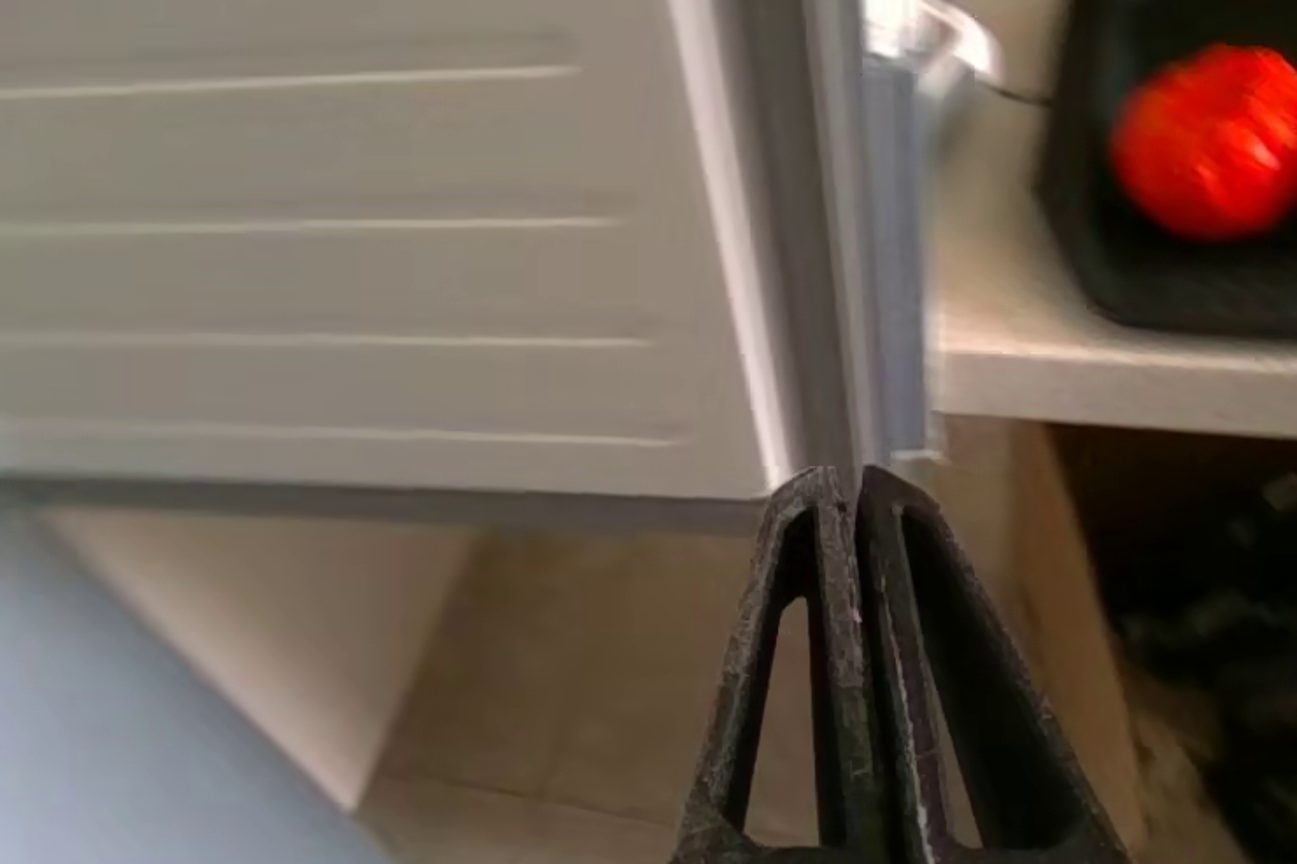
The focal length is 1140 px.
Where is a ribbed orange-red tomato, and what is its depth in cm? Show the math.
Position in the image: (1213, 130)
Edge pixels: (1196, 239), (1225, 46)
Span in the image = sqrt((1225 - 1196)^2 + (239 - 46)^2) = 195 px
True span: about 8.8 cm
Distance from the camera = focal length * true span / span in the image = 1140 * 8.8 / 195 = 51.4 cm
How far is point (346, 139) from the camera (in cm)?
36.8
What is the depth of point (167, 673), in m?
0.854
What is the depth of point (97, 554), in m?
0.790
